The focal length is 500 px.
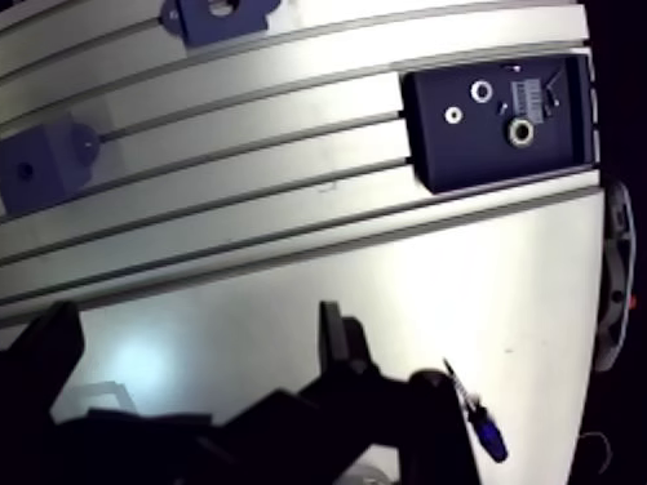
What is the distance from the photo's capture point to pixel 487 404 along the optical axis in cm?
63.9

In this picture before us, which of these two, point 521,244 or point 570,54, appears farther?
point 521,244

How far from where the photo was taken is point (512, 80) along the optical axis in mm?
481

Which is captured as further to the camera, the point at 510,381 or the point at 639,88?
the point at 639,88

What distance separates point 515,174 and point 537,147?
0.136 feet

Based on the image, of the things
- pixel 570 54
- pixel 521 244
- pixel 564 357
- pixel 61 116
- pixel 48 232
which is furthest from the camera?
pixel 564 357

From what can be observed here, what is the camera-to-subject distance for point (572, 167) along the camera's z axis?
0.513m

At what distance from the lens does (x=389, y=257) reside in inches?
21.26

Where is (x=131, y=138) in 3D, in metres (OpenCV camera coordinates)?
(-0.195, -0.108, 0.471)

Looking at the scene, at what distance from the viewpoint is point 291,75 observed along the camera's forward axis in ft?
1.531

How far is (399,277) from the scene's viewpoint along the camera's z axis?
1.808 ft

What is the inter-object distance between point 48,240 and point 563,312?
64.3 cm

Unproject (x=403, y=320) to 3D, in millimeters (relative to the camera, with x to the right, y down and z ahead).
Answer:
(94, 91, 572)

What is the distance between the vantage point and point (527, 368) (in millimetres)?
623

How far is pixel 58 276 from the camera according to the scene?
1.692ft

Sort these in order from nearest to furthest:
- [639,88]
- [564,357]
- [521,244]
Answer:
1. [521,244]
2. [564,357]
3. [639,88]

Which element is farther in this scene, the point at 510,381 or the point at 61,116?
the point at 510,381

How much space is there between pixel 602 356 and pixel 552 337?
115 millimetres

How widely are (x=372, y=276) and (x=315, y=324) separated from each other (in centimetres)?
8.5

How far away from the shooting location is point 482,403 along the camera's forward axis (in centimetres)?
63.6

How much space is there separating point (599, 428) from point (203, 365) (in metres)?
2.232

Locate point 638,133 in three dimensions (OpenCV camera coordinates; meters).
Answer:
(1.151, -0.399, 1.503)

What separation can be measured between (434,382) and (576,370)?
0.638 meters
